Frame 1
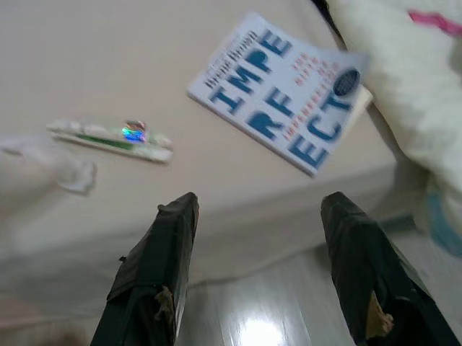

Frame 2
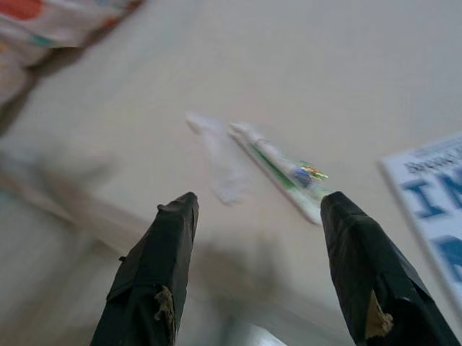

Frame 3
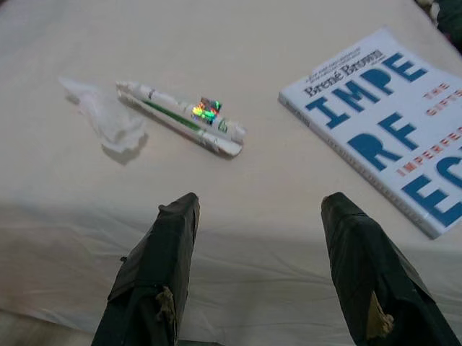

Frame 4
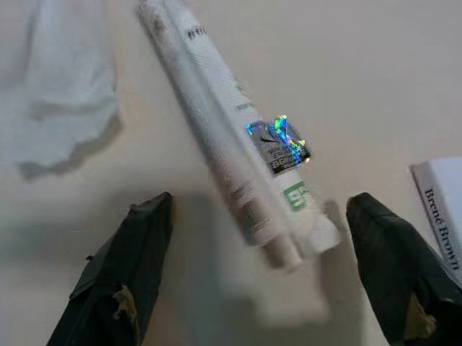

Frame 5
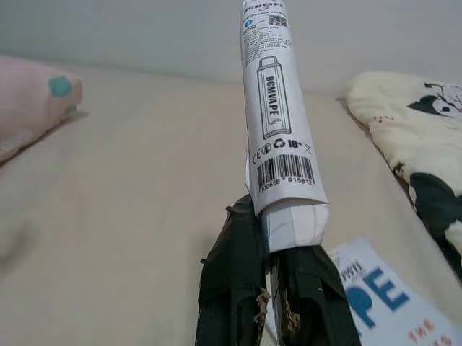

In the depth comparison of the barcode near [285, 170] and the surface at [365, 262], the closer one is the barcode near [285, 170].
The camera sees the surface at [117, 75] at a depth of 83 cm.
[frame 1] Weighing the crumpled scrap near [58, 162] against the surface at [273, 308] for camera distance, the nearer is the crumpled scrap near [58, 162].
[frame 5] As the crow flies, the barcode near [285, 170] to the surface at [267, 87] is 4 cm.
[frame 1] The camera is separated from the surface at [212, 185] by 33 cm.
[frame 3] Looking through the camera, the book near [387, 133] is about 26 cm away.
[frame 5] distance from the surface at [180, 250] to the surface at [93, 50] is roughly 78 cm
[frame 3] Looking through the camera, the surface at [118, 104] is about 29 cm away.
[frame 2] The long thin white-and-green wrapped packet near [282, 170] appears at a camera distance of 31 cm.
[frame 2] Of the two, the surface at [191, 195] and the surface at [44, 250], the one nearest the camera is the surface at [191, 195].
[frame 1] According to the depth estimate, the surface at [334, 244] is 9 cm from the camera.
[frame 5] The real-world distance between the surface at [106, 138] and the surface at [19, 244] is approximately 24 cm.
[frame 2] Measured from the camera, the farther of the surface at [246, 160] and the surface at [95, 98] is the surface at [95, 98].
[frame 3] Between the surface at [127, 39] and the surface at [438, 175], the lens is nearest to the surface at [438, 175].
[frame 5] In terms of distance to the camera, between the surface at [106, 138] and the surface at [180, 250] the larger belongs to the surface at [106, 138].
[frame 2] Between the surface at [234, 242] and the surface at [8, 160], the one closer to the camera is the surface at [234, 242].
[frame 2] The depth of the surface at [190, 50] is 41 cm.
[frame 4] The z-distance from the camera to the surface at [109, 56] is 11 cm.
